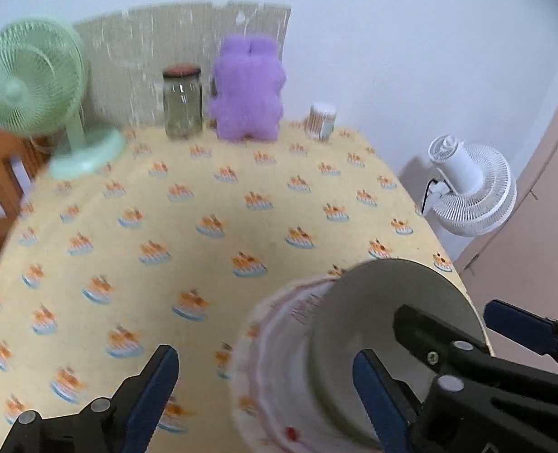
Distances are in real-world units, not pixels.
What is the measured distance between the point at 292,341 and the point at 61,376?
244mm

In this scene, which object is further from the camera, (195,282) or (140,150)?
(140,150)

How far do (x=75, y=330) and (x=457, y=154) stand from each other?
2.582ft

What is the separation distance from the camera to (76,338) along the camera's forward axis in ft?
0.728

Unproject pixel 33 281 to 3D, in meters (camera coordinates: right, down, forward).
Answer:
(-0.320, 0.055, 0.254)

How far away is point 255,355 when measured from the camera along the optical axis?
0.201m

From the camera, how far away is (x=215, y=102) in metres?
0.490

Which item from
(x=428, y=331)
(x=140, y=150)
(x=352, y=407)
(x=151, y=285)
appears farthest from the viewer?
(x=140, y=150)

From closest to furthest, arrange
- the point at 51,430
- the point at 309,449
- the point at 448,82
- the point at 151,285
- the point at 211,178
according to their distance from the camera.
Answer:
the point at 51,430, the point at 309,449, the point at 151,285, the point at 211,178, the point at 448,82

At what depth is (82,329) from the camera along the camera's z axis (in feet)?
0.756

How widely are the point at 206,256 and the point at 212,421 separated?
0.188 metres

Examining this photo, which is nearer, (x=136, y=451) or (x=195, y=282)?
(x=136, y=451)

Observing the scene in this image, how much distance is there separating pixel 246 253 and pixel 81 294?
0.210 m

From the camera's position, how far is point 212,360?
23.7 centimetres

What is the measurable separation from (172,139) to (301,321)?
442 mm

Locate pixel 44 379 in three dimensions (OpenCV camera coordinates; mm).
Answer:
(-246, 147, 179)

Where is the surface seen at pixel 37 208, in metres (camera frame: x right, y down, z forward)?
(-0.403, -0.053, 0.341)

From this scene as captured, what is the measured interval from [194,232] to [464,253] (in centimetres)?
132.0

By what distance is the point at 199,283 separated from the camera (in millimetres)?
297

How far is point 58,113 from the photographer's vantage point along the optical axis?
303 millimetres

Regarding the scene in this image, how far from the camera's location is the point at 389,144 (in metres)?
0.737

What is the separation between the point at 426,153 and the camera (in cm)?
78.0

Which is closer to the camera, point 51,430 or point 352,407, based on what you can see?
point 51,430
